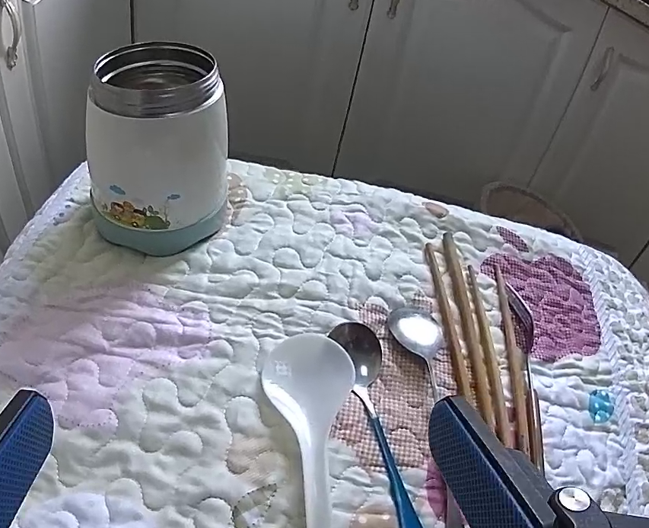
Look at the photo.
- what depth is the jar at (157,150) at
I need it in millimeters. Reply in plain English.
- 265 millimeters.
- Check: pixel (471,132) nearer than 2000 millimeters to camera? (Y/N)
- Y
- depth check: pixel (268,282) vs pixel (99,515), which is farther
Reply in plain English.
- Pixel (268,282) is the more distant one.
- Can you tell how far pixel (583,368) is from the camera in millimeters? Reply in plain English.
- 336 millimeters.
- pixel (92,412) or pixel (386,403) nearer to camera
Reply in plain English.
- It looks like pixel (92,412) is nearer.
- Estimate the camera's range to pixel (117,380). I need it in millimeters. Reply in plain English.
- Somewhere near 249 millimeters.
- Quick check: how far is the jar at (157,150) from pixel (117,380) in millimeters? Reply in plain English.
- Approximately 141 millimeters.
- Calculate the distance from pixel (268,282) to pixel (386,403). I need it in millimeters. Reply in plain English.
- Just about 116 millimeters.
